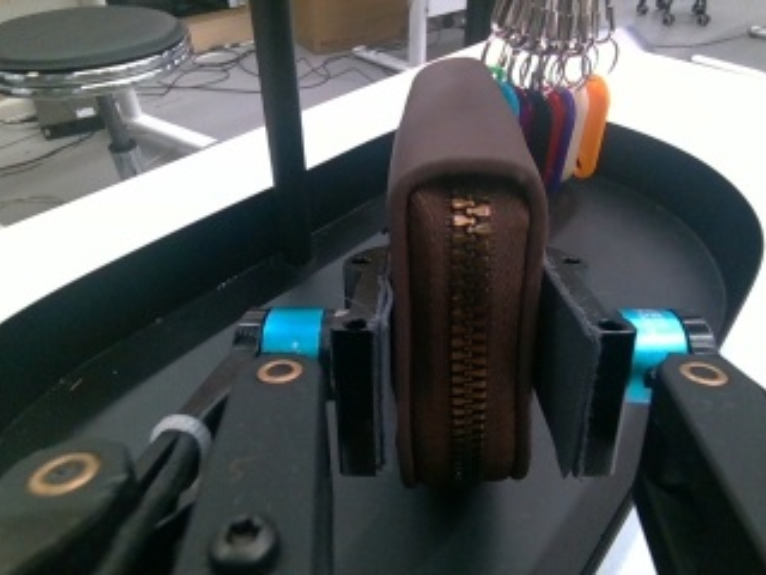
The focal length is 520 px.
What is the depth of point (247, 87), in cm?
197.3
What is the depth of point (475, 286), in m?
0.086
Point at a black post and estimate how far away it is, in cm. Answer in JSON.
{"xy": [281, 152], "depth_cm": 17.6}
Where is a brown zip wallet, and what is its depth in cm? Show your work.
Position in the image: (467, 200)
Opposite edges: (391, 271), (539, 271)
Span in pixels = 539 − 391 = 148 px
Physical span ≈ 2.5 cm
Distance = focal length × physical span / span in pixels = 520 × 2.5 / 148 = 8.8 cm
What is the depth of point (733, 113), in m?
0.338
